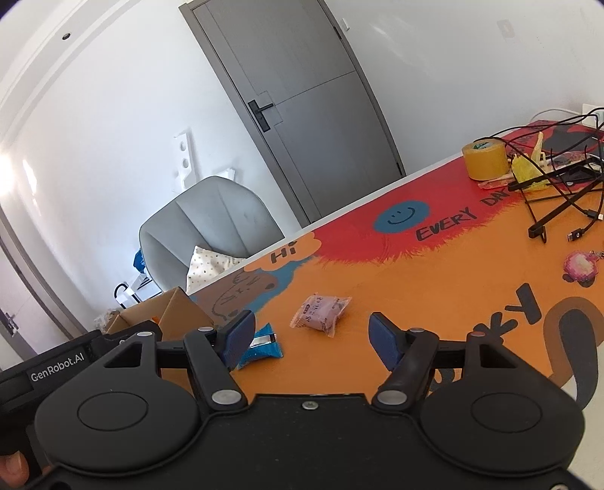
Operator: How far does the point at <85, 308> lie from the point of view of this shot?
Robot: Its depth is about 2.09 meters.
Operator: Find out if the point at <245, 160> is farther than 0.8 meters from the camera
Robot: Yes.
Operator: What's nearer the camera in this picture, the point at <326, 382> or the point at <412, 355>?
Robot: It looks like the point at <412, 355> is nearer.
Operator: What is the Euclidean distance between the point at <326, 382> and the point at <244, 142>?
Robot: The distance is about 1.77 meters.
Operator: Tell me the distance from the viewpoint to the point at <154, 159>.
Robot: Looks like 1.69 meters.
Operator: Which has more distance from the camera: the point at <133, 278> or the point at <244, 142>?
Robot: Looks like the point at <133, 278>.
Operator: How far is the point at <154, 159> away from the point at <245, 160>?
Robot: Close to 0.67 meters.
